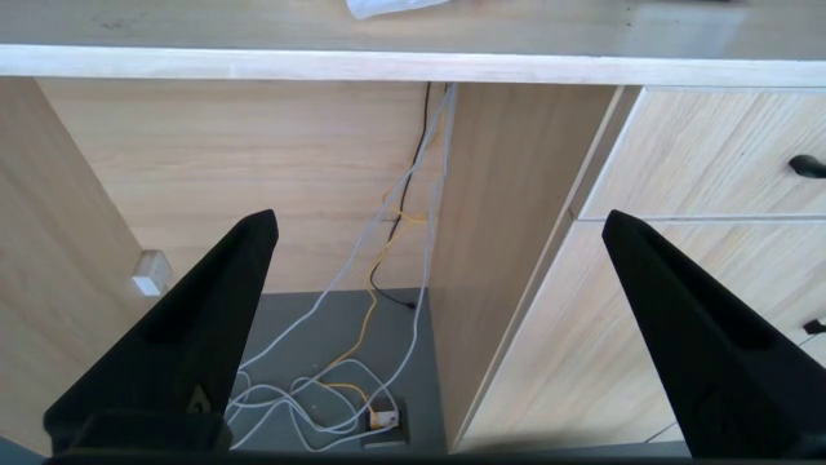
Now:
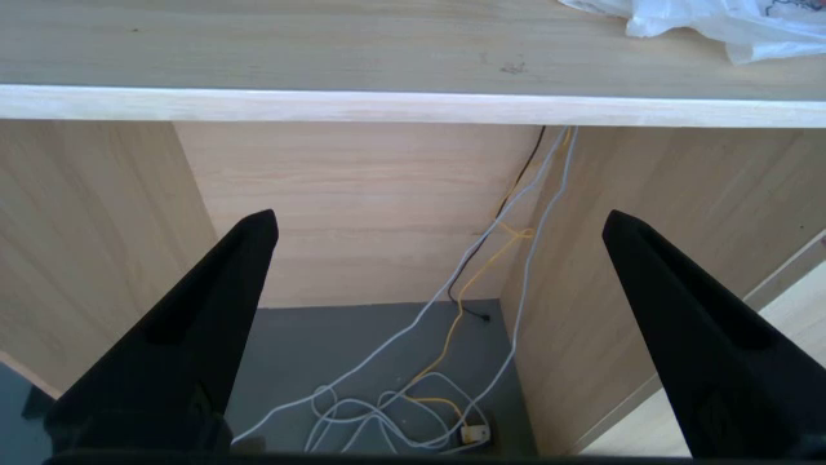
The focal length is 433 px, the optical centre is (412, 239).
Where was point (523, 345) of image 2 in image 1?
[437, 333]
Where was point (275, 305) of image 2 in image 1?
hidden
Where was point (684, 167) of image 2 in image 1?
[508, 144]
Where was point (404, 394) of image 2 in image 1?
[317, 380]
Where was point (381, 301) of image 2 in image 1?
[307, 289]
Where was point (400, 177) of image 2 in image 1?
[295, 163]
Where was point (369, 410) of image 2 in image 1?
[280, 395]
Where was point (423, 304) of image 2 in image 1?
[350, 292]
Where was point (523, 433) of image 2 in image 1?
[433, 420]
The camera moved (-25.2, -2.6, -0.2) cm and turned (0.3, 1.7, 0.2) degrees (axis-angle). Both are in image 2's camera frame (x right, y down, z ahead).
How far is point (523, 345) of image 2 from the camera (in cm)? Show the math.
Match in image 1: (437, 333)
Lens distortion: small
With the camera's turn undone = (437, 333) rotated by (-0.3, -1.7, -0.2) degrees = (424, 335)
Shift in x = 424 - 523 = -99 px
Pixels from centre = 424 - 412 = 12 px
Depth = (focal length * move right - pixels from centre * move ahead) / shift = (433 * (-25.2) - 12 * (-0.2)) / (-99) = (-10911.6 - (-2.4)) / (-99) = -10909.2 / (-99) = 110.2 cm
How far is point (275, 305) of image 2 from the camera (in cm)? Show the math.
Match in image 1: hidden, so can't triangulate
Depth ~ 121.3 cm
